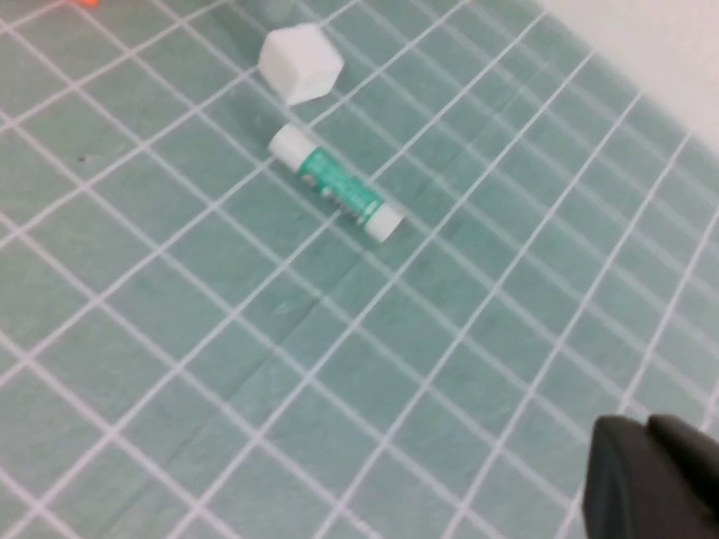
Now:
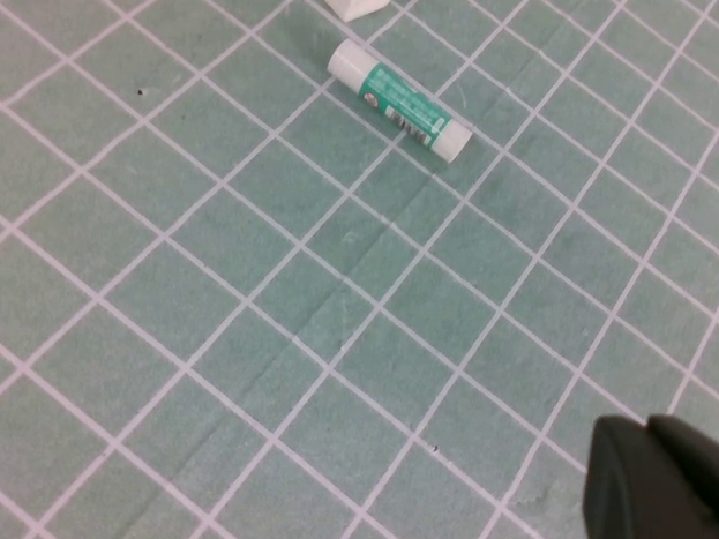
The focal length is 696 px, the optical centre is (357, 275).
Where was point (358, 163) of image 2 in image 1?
[295, 237]
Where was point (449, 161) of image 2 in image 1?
[380, 241]
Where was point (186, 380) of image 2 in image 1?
[112, 445]
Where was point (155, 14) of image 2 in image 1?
[102, 85]
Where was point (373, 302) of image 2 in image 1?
[303, 372]
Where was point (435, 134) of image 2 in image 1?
[368, 216]
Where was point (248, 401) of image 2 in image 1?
[175, 467]
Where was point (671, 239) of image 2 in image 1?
[584, 323]
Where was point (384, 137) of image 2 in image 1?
[320, 215]
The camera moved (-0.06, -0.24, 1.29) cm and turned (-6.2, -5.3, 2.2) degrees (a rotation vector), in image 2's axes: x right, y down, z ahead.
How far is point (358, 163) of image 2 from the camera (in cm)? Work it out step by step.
Match in image 1: (295, 237)
Lens distortion: small
Without the rotation = (295, 237) rotated by (6.2, 5.3, -2.2) degrees = (356, 162)
Parallax in x = 356 − 358 = -2 px, too small to triangulate
Estimated depth ≈ 36.7 cm
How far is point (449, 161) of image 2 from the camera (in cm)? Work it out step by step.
Match in image 1: (380, 241)
Lens distortion: small
Without the rotation = (380, 241) rotated by (6.2, 5.3, -2.2) degrees = (443, 162)
Parallax in x = 443 − 449 = -6 px, too small to triangulate
Estimated depth ≈ 37.9 cm
